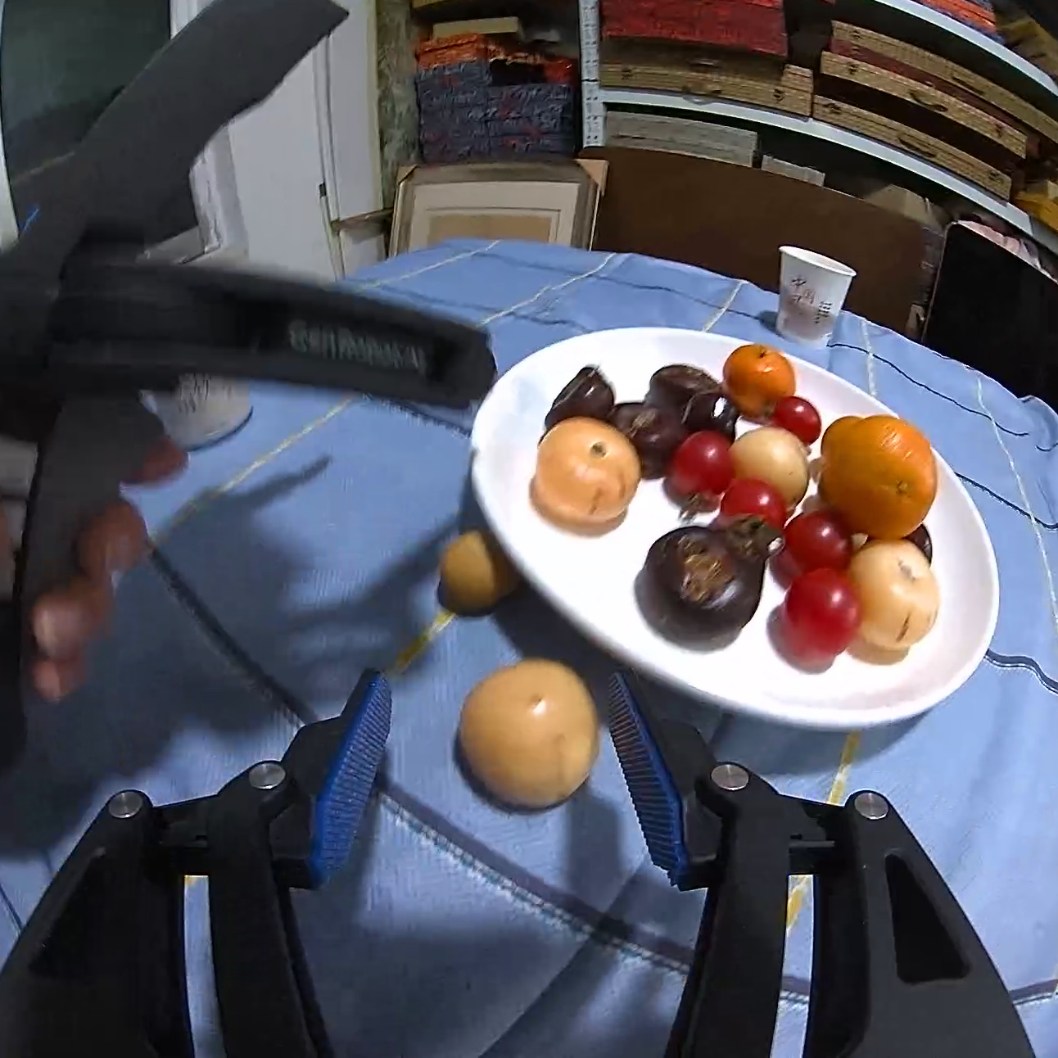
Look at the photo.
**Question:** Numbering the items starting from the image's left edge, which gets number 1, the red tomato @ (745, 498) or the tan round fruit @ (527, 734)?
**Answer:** the tan round fruit

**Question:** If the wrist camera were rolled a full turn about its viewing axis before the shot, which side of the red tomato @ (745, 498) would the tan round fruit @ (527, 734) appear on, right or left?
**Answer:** left

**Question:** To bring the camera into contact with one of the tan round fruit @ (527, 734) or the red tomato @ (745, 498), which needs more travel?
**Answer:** the red tomato

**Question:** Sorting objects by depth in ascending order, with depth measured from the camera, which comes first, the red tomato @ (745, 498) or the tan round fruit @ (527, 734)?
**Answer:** the tan round fruit

